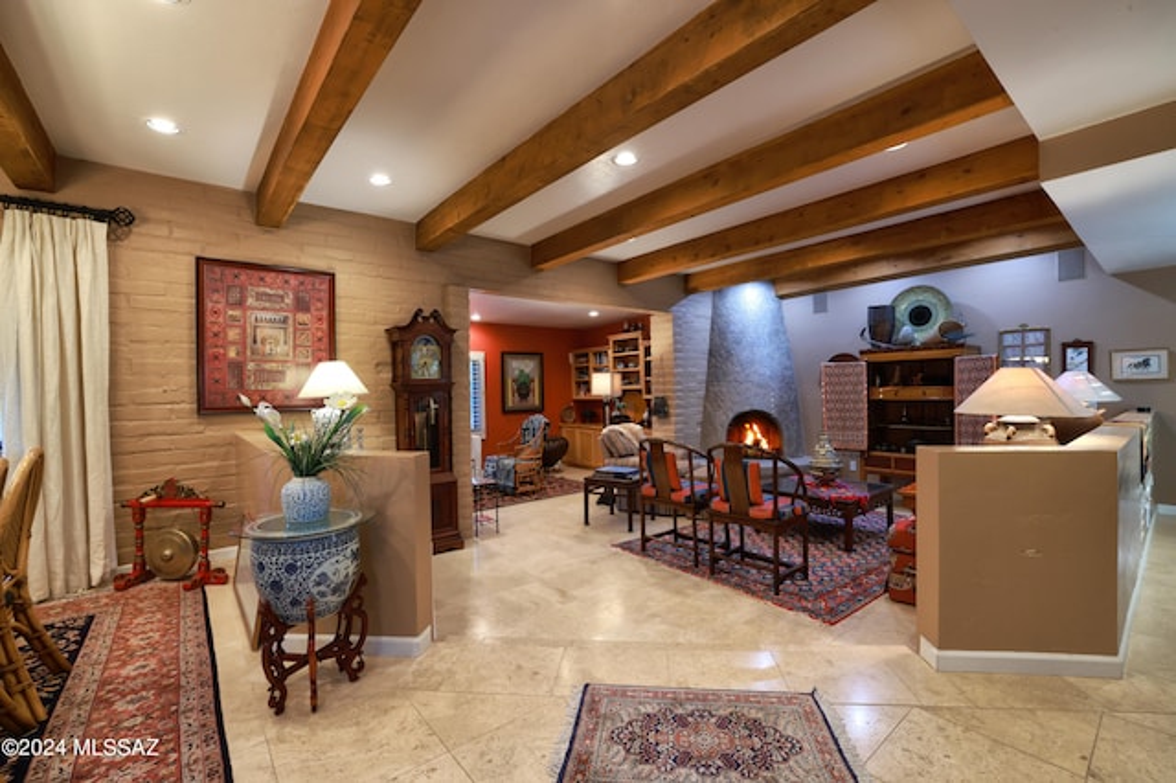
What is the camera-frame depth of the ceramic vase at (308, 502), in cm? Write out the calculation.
Opposite edges: (305, 476), (305, 526)
Actual size parallel to the image plane ≈ 21.3 cm
Apparent size = 526 - 476 = 50 px
Focal length ≈ 500 px
Distance from the camera = focal length * actual size / apparent size = 500 * 21.3 / 50 = 213.0 cm
